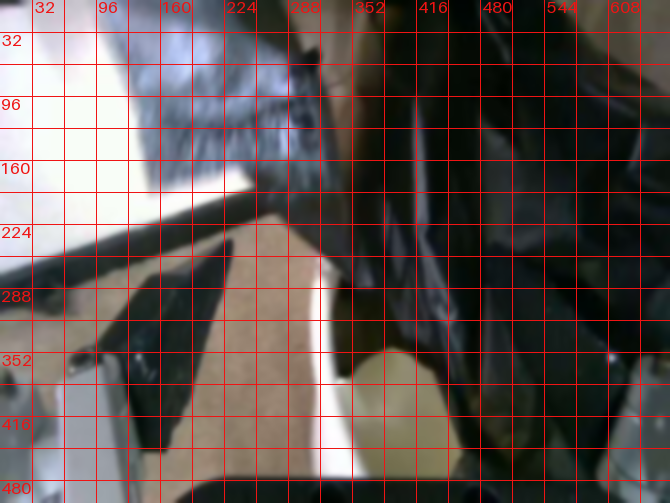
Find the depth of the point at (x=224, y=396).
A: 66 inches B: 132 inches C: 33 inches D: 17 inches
D
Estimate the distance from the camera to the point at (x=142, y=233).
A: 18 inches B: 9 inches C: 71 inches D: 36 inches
A
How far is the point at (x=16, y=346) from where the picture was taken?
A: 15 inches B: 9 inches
A
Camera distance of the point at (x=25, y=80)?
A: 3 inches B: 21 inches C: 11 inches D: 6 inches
C
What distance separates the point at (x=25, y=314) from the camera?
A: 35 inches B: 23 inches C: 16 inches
C
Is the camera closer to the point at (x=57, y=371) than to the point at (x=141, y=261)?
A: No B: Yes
B
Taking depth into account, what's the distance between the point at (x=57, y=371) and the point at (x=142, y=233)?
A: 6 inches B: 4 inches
A
